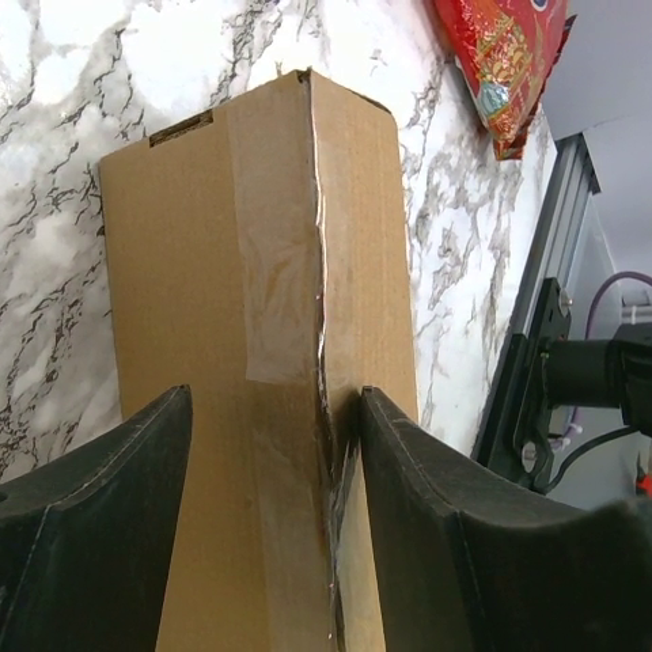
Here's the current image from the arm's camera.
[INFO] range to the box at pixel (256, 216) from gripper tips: 0.05 meters
